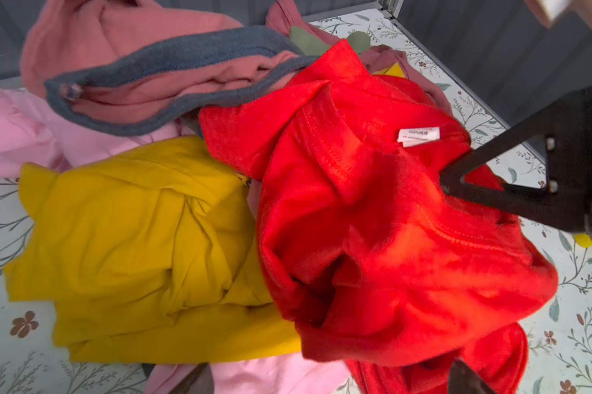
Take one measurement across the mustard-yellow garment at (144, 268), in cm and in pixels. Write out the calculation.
Actual size: about 14.1 cm
Edge pixels: (125, 152), (161, 363)
Apparent size = sqrt((161 - 125)^2 + (363 - 152)^2) = 214 px
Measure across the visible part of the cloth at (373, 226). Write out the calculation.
Actual size: about 16.4 cm
Edge pixels: (284, 88), (454, 351)
Apparent size = sqrt((454 - 284)^2 + (351 - 88)^2) = 313 px
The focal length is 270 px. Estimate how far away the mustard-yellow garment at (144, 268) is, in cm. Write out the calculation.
Depth = focal length * actual size / apparent size = 270 * 14.1 / 214 = 17.8 cm
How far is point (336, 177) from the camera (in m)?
0.155
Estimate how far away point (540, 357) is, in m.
0.278
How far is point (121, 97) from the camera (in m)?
0.151
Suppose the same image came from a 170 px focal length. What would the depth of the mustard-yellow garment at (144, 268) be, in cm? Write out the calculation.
Depth = focal length * actual size / apparent size = 170 * 14.1 / 214 = 11.2 cm
